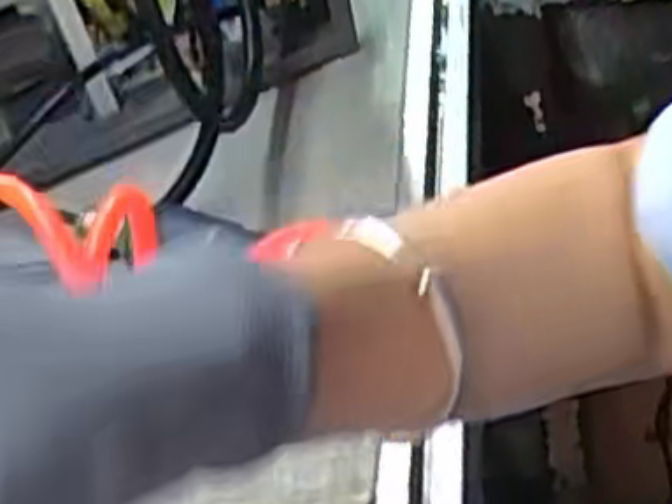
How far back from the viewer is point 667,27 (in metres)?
1.06

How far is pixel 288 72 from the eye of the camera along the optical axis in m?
0.77

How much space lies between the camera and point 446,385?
0.32m

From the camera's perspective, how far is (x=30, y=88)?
2.493ft

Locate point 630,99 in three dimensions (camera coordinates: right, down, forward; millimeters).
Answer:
(291, -150, 1149)

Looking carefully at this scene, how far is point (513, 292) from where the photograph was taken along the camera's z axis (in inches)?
13.41

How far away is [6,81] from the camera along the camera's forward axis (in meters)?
0.76

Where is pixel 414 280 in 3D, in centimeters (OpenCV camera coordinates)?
(2.0, 0.7, 30.7)

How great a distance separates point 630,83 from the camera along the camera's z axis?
1.13m

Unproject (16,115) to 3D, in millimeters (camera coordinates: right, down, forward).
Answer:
(-195, -85, 764)

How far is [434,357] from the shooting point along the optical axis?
0.31 metres

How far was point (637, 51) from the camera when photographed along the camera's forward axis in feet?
3.59
